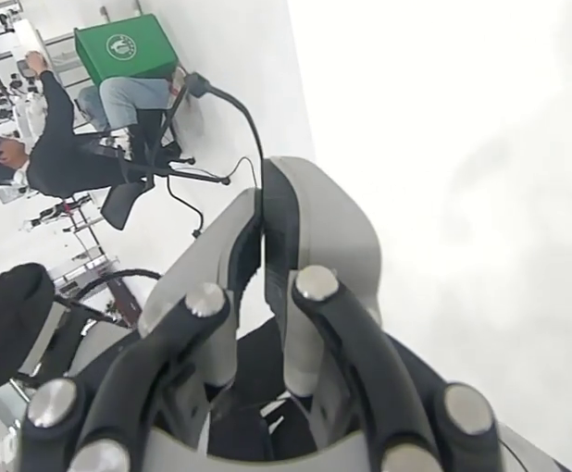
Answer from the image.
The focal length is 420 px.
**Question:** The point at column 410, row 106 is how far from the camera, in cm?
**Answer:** The camera is 37.8 centimetres from the point at column 410, row 106.

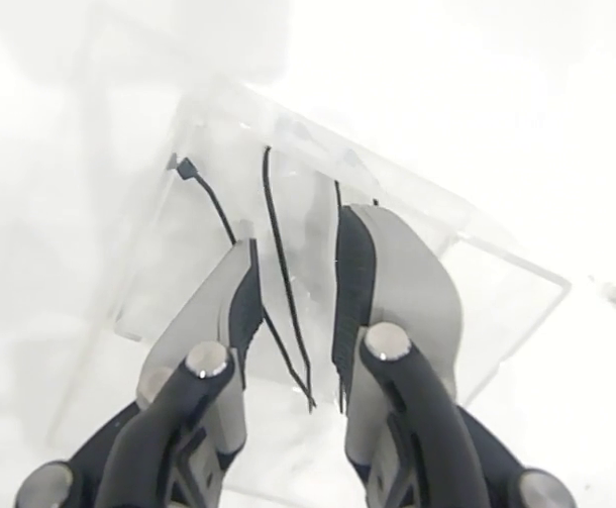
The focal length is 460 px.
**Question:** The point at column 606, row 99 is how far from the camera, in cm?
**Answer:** The camera is 12.7 centimetres from the point at column 606, row 99.

